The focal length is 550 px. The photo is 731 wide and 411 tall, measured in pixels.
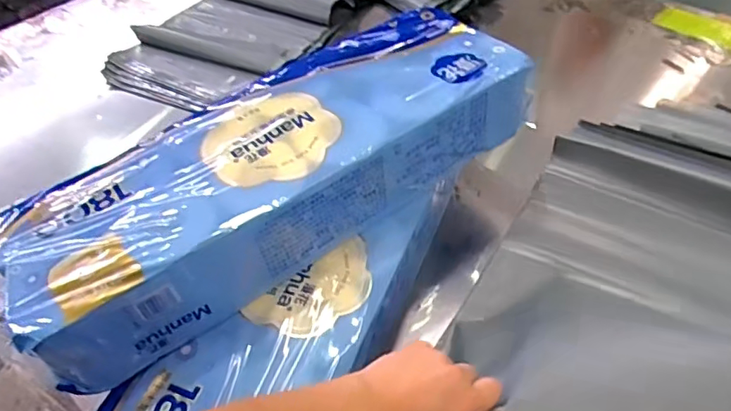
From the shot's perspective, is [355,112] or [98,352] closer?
[98,352]

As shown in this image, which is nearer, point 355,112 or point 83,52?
point 355,112

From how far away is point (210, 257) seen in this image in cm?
50.0

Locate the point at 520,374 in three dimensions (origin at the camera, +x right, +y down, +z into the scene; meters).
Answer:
(0.129, 0.141, 0.461)

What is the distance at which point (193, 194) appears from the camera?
54.6 centimetres

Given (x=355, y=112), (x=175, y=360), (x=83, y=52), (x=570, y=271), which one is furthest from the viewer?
(x=83, y=52)

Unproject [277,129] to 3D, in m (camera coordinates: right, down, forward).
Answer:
(-0.095, -0.081, 0.587)

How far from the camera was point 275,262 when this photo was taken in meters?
0.556

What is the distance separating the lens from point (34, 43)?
1.169m

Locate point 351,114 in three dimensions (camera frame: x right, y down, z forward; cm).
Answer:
(-1.5, -9.8, 59.0)

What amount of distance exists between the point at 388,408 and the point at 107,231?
0.305m

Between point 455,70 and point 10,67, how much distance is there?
0.959 metres

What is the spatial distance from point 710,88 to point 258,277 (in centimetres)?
82.7

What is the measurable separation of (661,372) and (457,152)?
0.307 meters

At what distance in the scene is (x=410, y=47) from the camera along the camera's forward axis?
27.37 inches

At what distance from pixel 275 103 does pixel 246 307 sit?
0.749ft

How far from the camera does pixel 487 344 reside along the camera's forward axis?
559mm

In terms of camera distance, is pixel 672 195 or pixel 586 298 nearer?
pixel 586 298

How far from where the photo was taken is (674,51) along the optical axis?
98.6 centimetres

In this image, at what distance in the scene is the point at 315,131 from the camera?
58.0 centimetres

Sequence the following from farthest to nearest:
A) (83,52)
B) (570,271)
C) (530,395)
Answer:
(83,52), (570,271), (530,395)

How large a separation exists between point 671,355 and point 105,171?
1.997ft

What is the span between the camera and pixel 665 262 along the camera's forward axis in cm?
70.5
